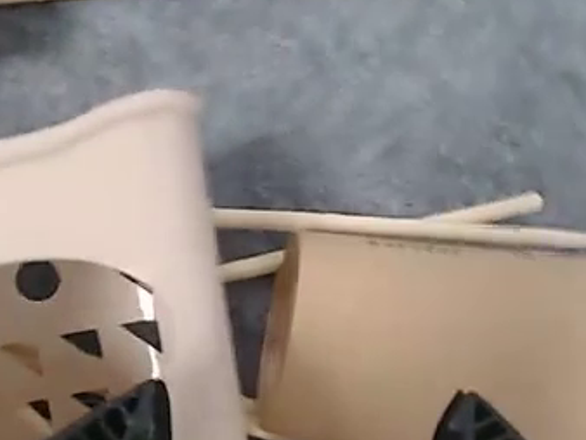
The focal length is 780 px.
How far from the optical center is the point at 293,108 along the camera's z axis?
0.815ft

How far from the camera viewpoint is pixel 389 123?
256 mm

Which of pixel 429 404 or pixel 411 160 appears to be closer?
pixel 429 404

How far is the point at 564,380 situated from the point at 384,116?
0.334 ft

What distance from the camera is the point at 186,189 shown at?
14.8cm

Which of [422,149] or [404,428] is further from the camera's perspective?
[422,149]

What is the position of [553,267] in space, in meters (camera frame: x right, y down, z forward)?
(0.065, 0.012, 0.203)

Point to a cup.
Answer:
(460,333)

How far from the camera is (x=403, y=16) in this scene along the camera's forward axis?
0.265m

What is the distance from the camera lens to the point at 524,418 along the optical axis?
191mm

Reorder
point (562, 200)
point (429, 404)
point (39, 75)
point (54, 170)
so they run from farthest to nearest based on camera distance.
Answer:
point (562, 200), point (39, 75), point (429, 404), point (54, 170)

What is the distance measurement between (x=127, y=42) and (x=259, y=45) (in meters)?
0.041

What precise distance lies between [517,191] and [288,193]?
7.7cm

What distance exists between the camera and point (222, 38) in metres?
0.248

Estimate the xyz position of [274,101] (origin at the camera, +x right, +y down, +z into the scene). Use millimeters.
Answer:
(-6, -37, 247)

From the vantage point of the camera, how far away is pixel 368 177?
0.820 ft

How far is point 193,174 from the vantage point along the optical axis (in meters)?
0.149

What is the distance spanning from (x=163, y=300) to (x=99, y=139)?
3.2 centimetres
